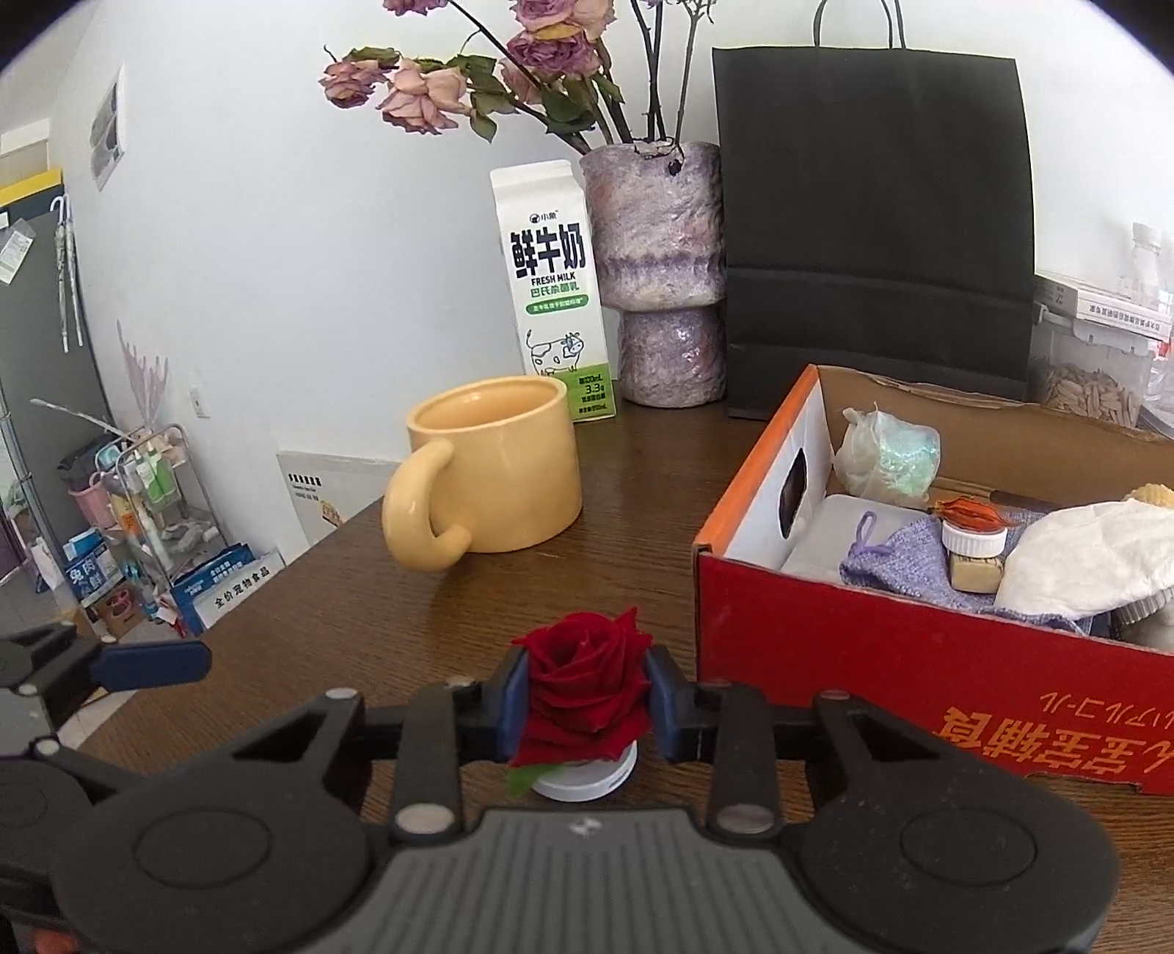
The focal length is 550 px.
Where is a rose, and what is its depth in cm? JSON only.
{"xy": [588, 687], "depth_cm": 13.2}
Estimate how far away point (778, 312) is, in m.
0.396
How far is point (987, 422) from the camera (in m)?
0.269
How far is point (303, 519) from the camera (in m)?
1.126
